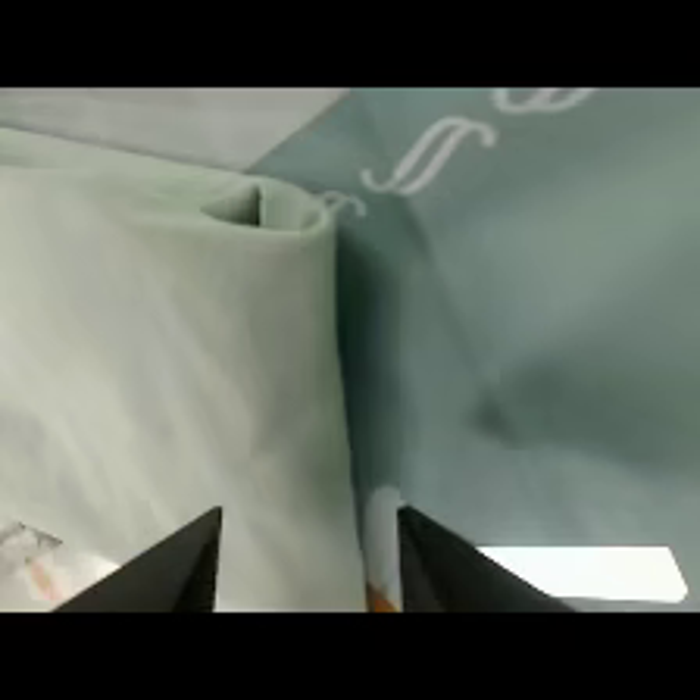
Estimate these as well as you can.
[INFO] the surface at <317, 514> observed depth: 20 centimetres.
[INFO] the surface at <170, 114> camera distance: 20 centimetres.
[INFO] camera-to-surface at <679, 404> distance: 13 centimetres.
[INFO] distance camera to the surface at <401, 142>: 15 centimetres.
